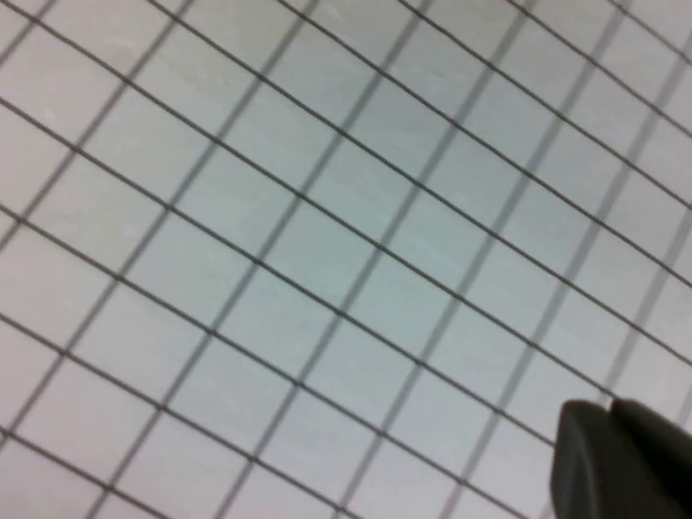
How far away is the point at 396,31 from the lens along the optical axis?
34.2 centimetres

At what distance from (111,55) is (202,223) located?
87mm

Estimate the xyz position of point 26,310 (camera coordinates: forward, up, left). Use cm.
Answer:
(28.4, -1.6, 13.6)

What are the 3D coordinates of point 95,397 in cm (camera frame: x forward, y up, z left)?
(28.7, -5.4, 10.8)

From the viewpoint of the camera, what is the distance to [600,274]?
1.175ft

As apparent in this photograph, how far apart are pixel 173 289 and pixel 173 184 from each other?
4.9 centimetres

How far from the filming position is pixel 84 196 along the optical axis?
0.295 meters

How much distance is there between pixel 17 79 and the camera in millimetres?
293

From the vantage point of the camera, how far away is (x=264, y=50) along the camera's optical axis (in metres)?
0.323

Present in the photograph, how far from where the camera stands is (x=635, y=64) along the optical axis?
379 mm

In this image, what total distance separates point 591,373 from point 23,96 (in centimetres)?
30.9

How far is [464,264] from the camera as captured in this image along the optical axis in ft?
1.110

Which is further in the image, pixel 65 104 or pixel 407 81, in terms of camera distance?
pixel 407 81

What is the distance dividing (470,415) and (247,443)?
11.2 centimetres

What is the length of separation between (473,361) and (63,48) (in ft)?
0.803

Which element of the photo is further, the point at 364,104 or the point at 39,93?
the point at 364,104

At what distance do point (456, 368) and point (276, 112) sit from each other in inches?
6.12

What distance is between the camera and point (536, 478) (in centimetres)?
33.6

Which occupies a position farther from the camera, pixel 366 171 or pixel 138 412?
pixel 366 171

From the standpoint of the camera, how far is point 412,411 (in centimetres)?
32.3

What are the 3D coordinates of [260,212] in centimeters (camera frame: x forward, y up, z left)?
(31.4, 3.0, 4.0)
